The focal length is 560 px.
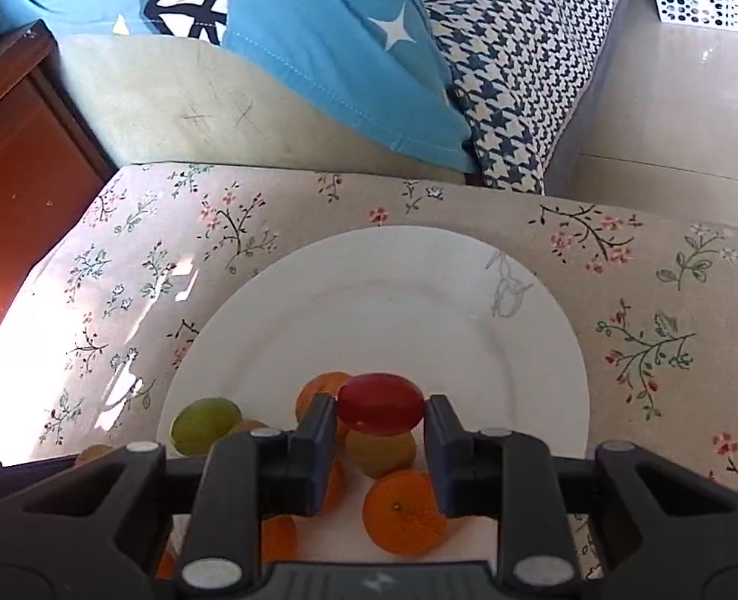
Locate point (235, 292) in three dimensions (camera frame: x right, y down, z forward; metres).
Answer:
(-0.074, -0.004, 0.307)

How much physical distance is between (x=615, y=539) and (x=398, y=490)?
13.3 centimetres

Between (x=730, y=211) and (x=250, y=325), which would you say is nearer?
(x=250, y=325)

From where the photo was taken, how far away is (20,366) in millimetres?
363

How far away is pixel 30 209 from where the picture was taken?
0.41m

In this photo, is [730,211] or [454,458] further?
[730,211]

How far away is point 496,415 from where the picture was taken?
0.23m

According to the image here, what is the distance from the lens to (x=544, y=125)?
17.45 inches

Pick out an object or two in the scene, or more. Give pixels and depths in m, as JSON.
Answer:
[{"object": "red fruit", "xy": [381, 403], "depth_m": 0.143}, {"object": "plate", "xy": [385, 282], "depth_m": 0.285}]

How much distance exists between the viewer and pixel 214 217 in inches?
14.69

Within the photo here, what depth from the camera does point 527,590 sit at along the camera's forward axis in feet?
0.18

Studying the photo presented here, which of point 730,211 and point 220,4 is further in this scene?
point 730,211

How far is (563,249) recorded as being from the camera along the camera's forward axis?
0.27 m

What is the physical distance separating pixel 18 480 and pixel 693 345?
0.973 ft

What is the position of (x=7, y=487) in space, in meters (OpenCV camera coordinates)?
(-0.150, 0.080, 0.191)

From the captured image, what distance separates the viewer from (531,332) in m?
0.24

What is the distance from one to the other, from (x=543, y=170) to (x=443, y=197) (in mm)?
175

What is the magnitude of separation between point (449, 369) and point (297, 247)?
127 mm
